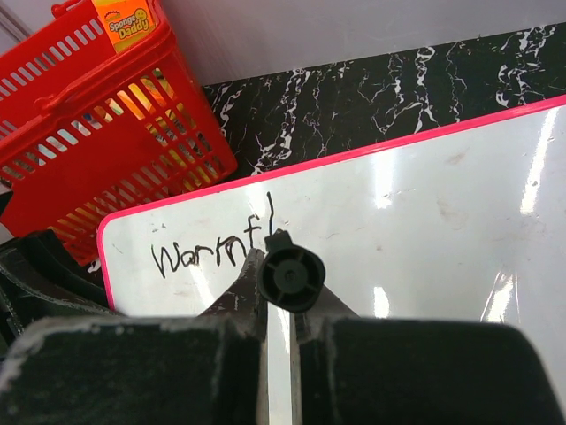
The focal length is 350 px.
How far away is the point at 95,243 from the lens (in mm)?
532

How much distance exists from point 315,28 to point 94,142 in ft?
1.26

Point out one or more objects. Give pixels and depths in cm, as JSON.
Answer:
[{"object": "handwriting", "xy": [214, 252], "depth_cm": 27.6}, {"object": "whiteboard", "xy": [424, 212], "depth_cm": 22.2}, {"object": "black marker", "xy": [290, 276], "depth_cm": 8.0}]

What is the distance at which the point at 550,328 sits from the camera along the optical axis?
0.20 m

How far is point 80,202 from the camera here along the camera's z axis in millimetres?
461

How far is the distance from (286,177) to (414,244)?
0.10 m

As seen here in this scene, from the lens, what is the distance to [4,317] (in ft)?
0.89

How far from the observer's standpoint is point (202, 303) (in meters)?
0.28

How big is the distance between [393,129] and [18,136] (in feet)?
1.47

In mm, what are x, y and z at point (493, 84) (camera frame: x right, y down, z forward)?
(277, -176, 459)

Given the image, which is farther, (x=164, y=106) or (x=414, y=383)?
(x=164, y=106)

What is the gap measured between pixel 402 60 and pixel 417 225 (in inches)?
16.57

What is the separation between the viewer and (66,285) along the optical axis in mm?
314

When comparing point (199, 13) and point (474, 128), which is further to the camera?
point (199, 13)

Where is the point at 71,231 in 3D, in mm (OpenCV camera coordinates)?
(-308, 22, 491)

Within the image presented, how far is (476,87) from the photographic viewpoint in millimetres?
466

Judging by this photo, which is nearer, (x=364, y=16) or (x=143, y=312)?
(x=143, y=312)

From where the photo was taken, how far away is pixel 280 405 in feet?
0.86
